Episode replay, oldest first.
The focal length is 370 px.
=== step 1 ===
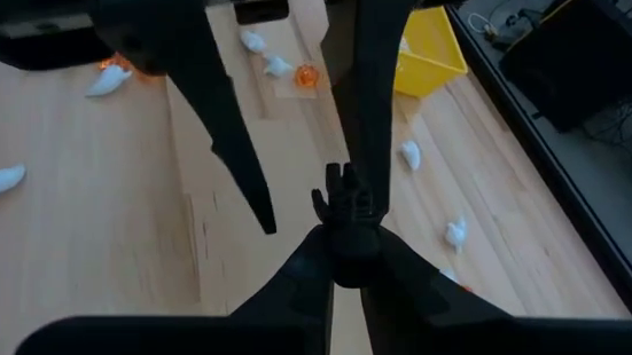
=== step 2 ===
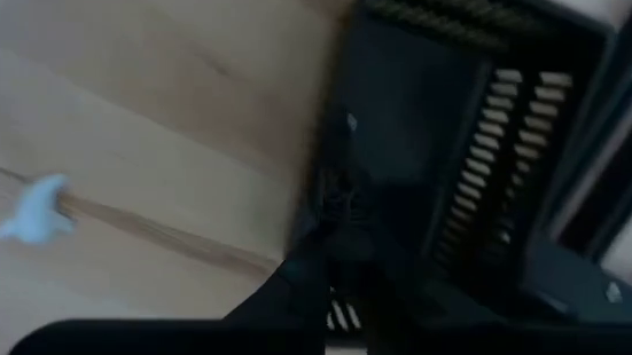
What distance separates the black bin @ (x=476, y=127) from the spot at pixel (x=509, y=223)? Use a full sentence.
From the black bin @ (x=476, y=127) to the spot at pixel (x=509, y=223) it is 5.3 cm.
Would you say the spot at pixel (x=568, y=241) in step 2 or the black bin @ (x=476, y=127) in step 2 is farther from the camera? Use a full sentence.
Checking the spot at pixel (x=568, y=241) in step 2 against the black bin @ (x=476, y=127) in step 2, the farther from the camera turns out to be the spot at pixel (x=568, y=241) in step 2.
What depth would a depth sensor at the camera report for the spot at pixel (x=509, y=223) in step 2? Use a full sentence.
The spot at pixel (x=509, y=223) in step 2 appears at a camera distance of 18.4 cm.
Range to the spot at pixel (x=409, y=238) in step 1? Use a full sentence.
The spot at pixel (x=409, y=238) in step 1 appears at a camera distance of 30.9 cm.
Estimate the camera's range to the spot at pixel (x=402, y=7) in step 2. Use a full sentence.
From where the picture was taken, the spot at pixel (x=402, y=7) in step 2 is about 15.9 cm away.
